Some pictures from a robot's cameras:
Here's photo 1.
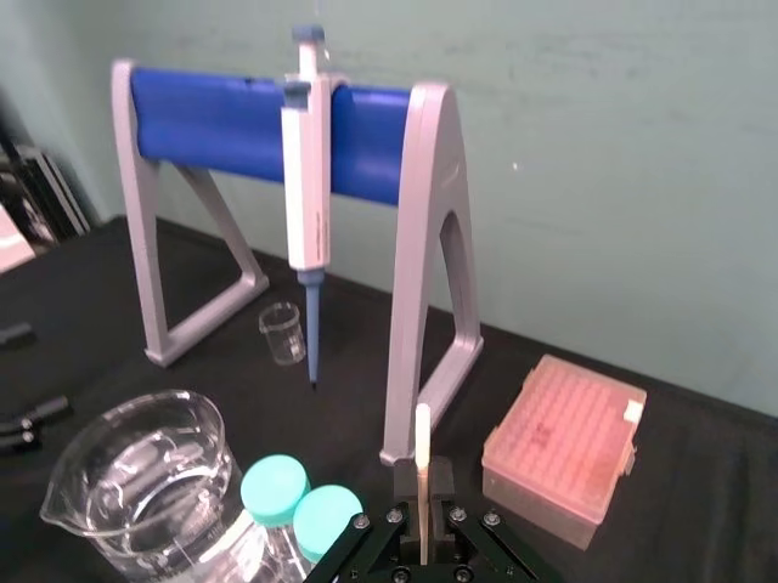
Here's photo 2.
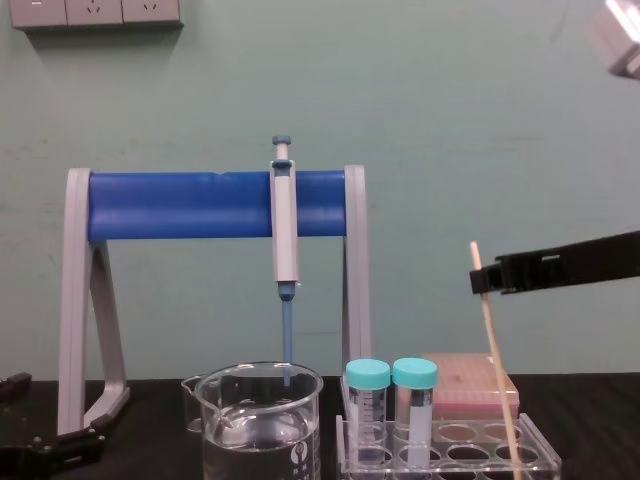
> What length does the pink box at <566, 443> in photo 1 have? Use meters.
0.126m, roughly.
